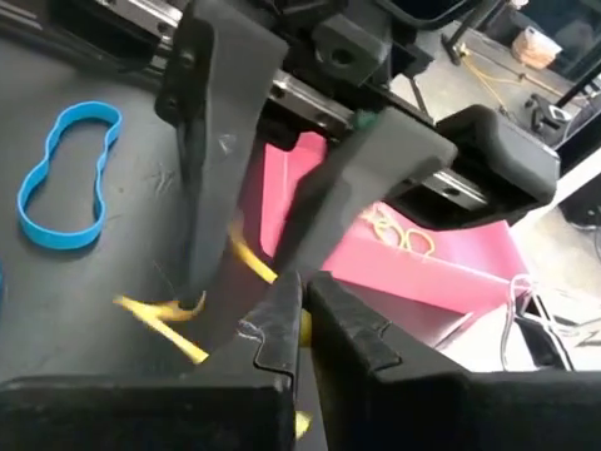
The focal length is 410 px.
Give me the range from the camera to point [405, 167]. 129 millimeters
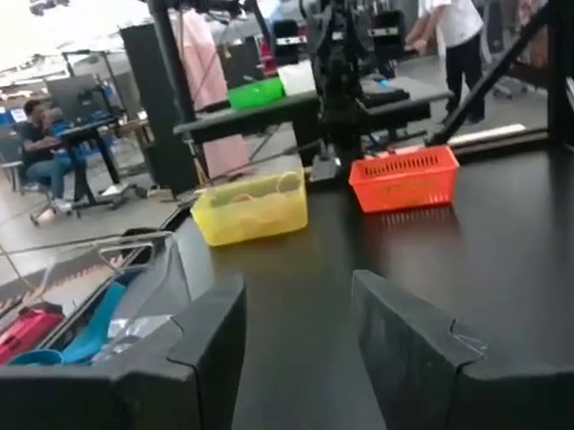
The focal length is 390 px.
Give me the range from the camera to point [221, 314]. 76 millimeters
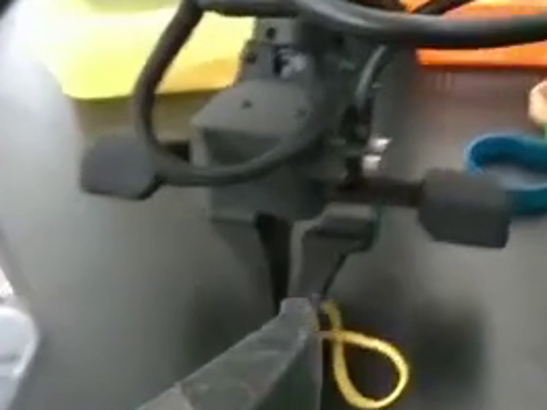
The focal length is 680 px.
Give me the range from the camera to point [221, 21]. 463 millimeters
